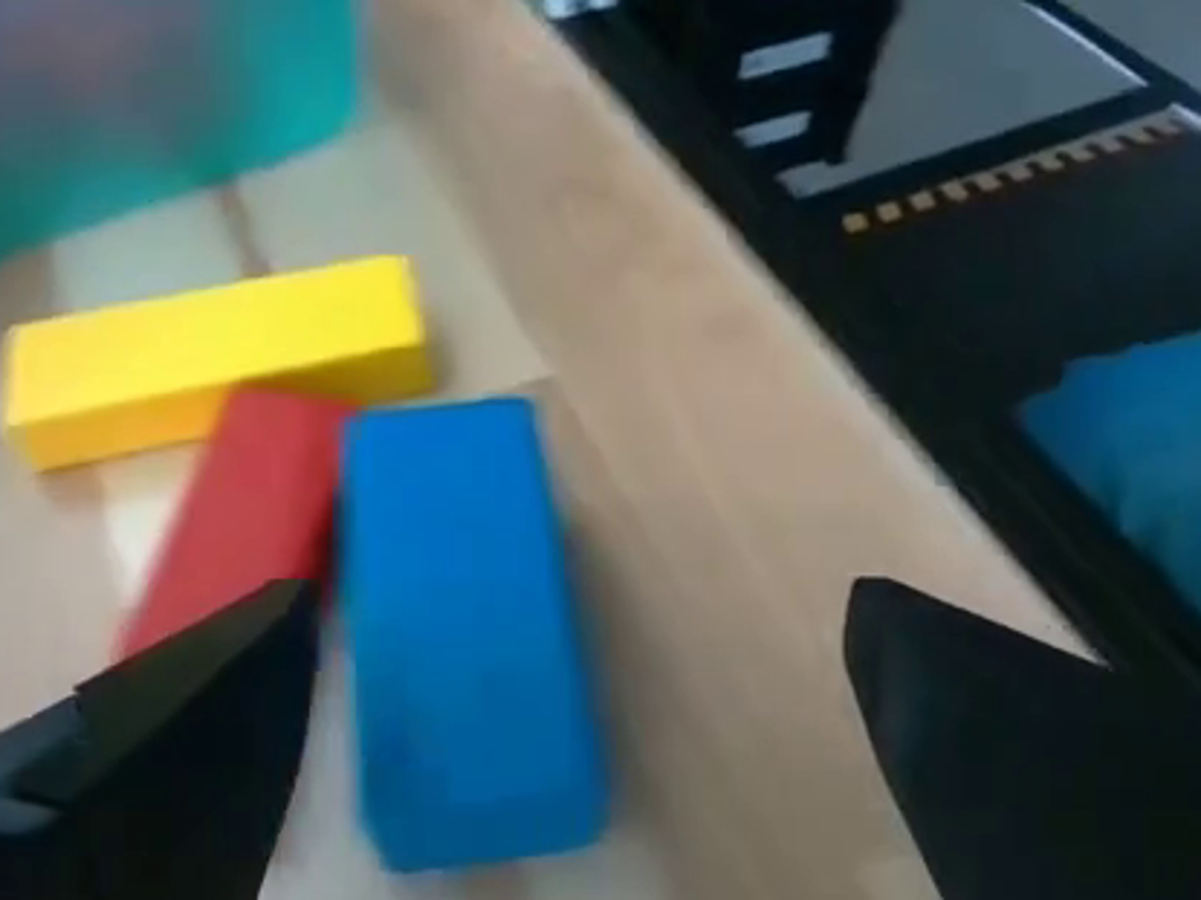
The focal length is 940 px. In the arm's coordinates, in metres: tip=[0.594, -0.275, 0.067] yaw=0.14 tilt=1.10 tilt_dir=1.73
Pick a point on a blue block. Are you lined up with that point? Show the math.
Blue block: pixel (470, 626)
Going straight down, the gripper lands at: (588, 674)
Gap right in the picture ≈ -0.015 m
Gap up in the picture ≈ 0.007 m
Picture right, in the arm's axes = (cos(yaw), sin(yaw)) = (cos(0.14), sin(0.14)) = (0.990, 0.140)
Picture up, in the arm's axes = (-sin(yaw), cos(yaw)) = (-0.140, 0.990)
Move = gap right · picture right + gap up · picture up = -0.015 · (0.990, 0.140) + 0.007 · (-0.140, 0.990) = (-0.016, 0.005) m
New position = tip + move = (0.594, -0.275) + (-0.016, 0.005) = (0.578, -0.270) m
Distance to move = √((-0.016)² + 0.005²) = 0.017 m
Lined up (within 0.02 m)? 0.017 < 0.02, so yes
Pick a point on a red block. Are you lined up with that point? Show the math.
Red block: pixel (232, 522)
Going straight down, the gripper lands at: (588, 674)
Gap right in the picture ≈ -0.055 m
Gap up in the picture ≈ 0.034 m
Picture right, in the arm's axes = (cos(yaw), sin(yaw)) = (cos(0.14), sin(0.14)) = (0.990, 0.140)
Picture up, in the arm's axes = (-sin(yaw), cos(yaw)) = (-0.140, 0.990)
Move = gap right · picture right + gap up · picture up = -0.055 · (0.990, 0.140) + 0.034 · (-0.140, 0.990) = (-0.059, 0.026) m
New position = tip + move = (0.594, -0.275) + (-0.059, 0.026) = (0.535, -0.249) m
Distance to move = √((-0.059)² + 0.026²) = 0.064 m
Lined up (within 0.02 m)? 0.064 ≥ 0.02, so no
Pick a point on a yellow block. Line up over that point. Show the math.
Yellow block: pixel (221, 360)
Going straight down, the gripper lands at: (588, 674)
Gap right in the picture ≈ -0.062 m
Gap up in the picture ≈ 0.068 m
Picture right, in the arm's axes = (cos(yaw), sin(yaw)) = (cos(0.14), sin(0.14)) = (0.990, 0.140)
Picture up, in the arm's axes = (-sin(yaw), cos(yaw)) = (-0.140, 0.990)
Move = gap right · picture right + gap up · picture up = -0.062 · (0.990, 0.140) + 0.068 · (-0.140, 0.990) = (-0.071, 0.059) m
New position = tip + move = (0.594, -0.275) + (-0.071, 0.059) = (0.523, -0.216) m
Distance to move = √((-0.071)² + 0.059²) = 0.092 m
Lined up before moving (within 0.02 m)? 0.092 ≥ 0.02, so no
